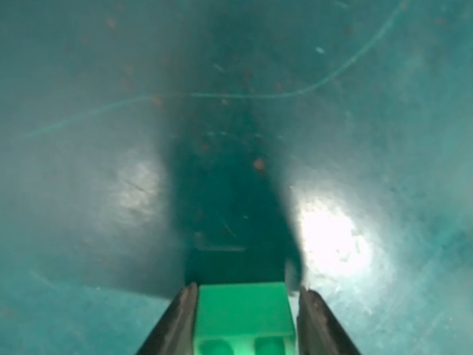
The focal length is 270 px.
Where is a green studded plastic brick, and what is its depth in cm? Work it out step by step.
Location: (244, 336)
Edge pixels: (193, 341), (295, 341)
Size in pixels = 295 - 193 = 102 px
Physical size ~ 2.9 cm
Depth = focal length * physical size / size in pixels = 270 * 2.9 / 102 = 7.7 cm
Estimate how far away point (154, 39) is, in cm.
6.6
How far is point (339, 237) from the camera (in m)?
0.091
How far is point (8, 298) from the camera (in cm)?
9.1
